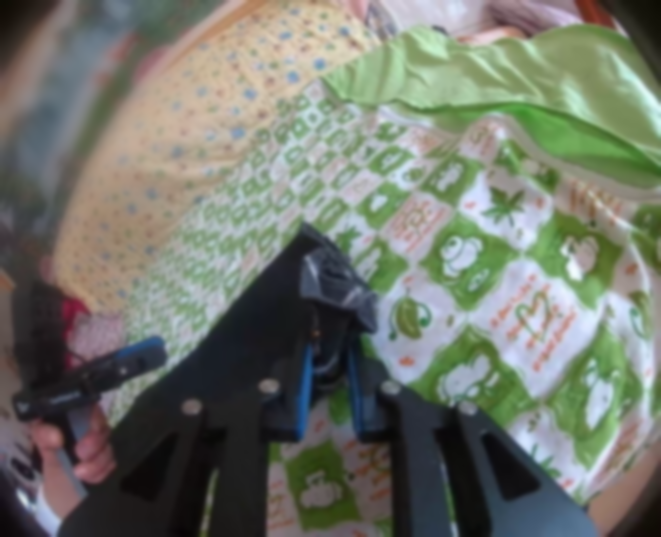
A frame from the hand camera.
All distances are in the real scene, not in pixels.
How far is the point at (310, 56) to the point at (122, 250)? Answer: Approx. 757 millimetres
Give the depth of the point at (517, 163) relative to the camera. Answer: Approx. 107 millimetres
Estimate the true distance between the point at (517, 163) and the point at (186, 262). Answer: Approx. 581 millimetres
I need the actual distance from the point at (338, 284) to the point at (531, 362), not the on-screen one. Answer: Approx. 92 millimetres
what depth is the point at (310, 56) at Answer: Approx. 470 millimetres
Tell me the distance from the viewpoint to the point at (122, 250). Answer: Approx. 577 millimetres
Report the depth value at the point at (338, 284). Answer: Approx. 119 millimetres
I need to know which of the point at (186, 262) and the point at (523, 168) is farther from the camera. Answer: The point at (186, 262)
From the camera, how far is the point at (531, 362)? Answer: Approx. 68 millimetres
